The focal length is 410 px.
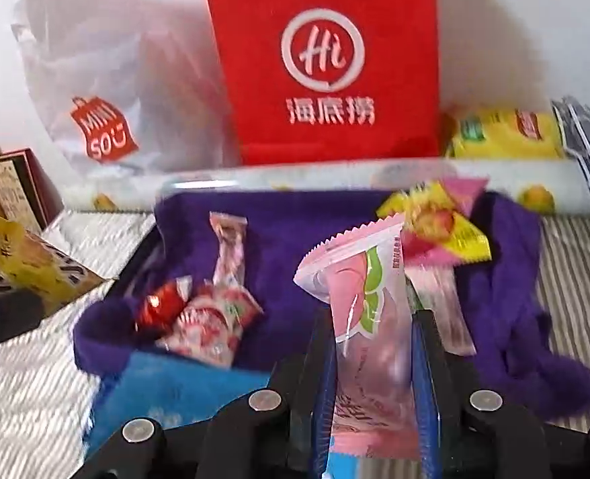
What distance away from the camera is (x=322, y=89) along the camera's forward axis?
395 mm

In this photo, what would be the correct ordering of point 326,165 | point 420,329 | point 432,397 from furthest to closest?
1. point 326,165
2. point 420,329
3. point 432,397

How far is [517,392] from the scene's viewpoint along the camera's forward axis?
19.8 centimetres

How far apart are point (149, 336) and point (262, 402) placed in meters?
0.255

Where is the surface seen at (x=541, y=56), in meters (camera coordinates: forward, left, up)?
(0.393, -0.286, 0.220)

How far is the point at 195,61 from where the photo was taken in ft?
1.556

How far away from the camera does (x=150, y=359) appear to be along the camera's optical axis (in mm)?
242

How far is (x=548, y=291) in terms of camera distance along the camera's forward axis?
28.7cm

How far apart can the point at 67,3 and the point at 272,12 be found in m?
0.226

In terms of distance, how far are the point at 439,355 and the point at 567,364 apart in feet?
0.605

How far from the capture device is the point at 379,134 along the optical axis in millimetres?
406

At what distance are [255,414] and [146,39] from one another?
0.440 meters

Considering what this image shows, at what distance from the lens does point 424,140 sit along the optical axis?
0.397m

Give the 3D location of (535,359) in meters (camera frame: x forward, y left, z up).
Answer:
(0.207, -0.138, -0.073)

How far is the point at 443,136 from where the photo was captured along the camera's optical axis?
0.423 meters

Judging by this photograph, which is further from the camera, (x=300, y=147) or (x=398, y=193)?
(x=300, y=147)

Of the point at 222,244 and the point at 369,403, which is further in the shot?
the point at 222,244
